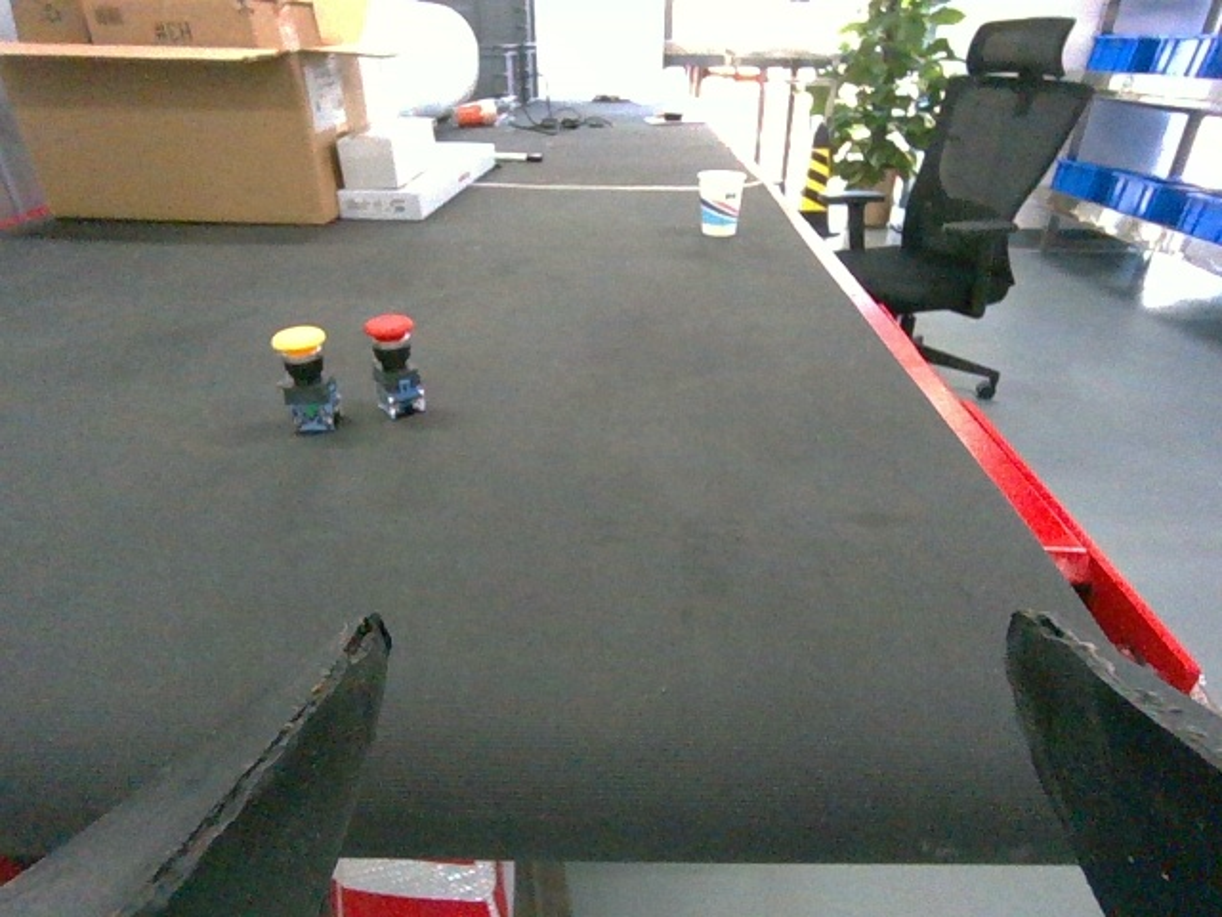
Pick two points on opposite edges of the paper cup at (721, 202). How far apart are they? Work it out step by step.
Real size ≈ 9.7 cm
Endpoints: (721, 170), (721, 237)
Size in the image = 237 - 170 = 67 px
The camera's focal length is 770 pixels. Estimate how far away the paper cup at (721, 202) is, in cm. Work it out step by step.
Distance = focal length × real size / size in the image = 770 × 9.7 / 67 = 111.5 cm
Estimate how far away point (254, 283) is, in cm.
97.2
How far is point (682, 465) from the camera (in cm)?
58.8
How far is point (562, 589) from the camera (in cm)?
45.6
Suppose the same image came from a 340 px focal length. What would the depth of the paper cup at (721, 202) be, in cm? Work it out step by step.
Distance = focal length × real size / size in the image = 340 × 9.7 / 67 = 49.2 cm
